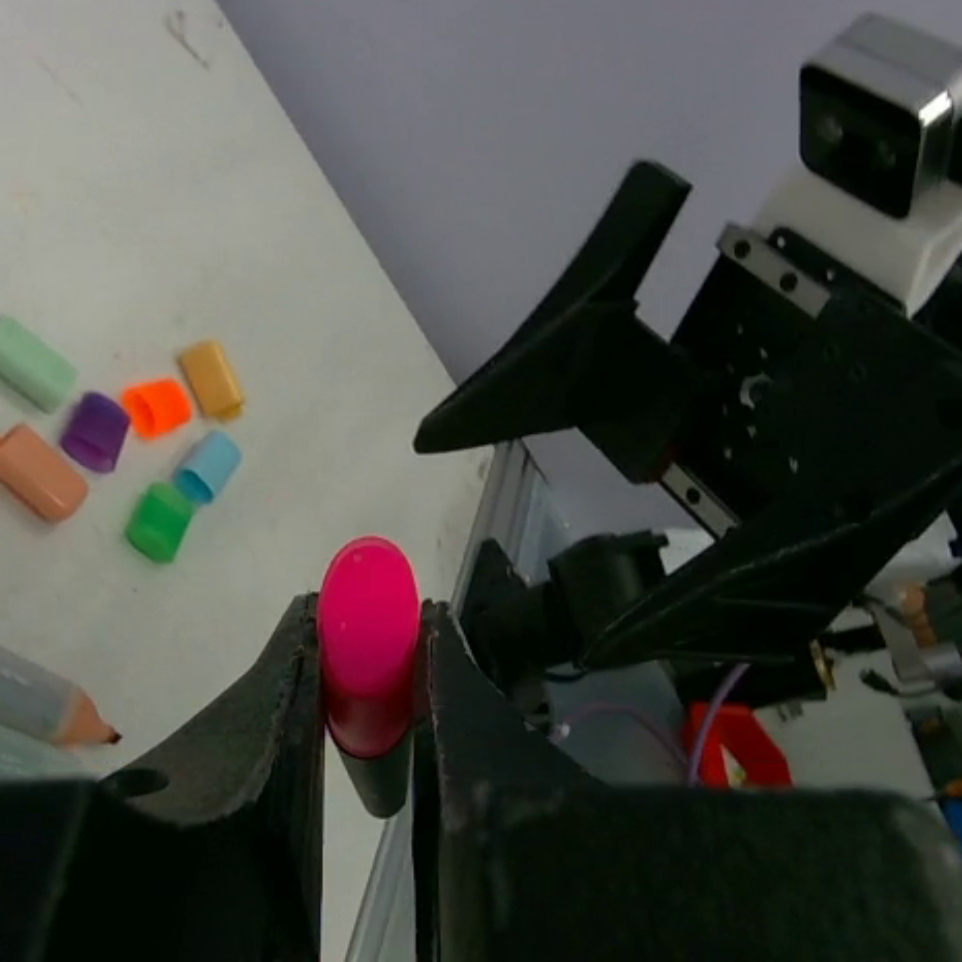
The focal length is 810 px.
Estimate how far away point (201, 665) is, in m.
0.383
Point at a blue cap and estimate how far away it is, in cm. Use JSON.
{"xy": [212, 460], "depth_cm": 41.8}
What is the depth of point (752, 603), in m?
0.229
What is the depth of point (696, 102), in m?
0.668
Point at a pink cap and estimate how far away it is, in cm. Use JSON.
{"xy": [369, 609], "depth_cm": 12.2}
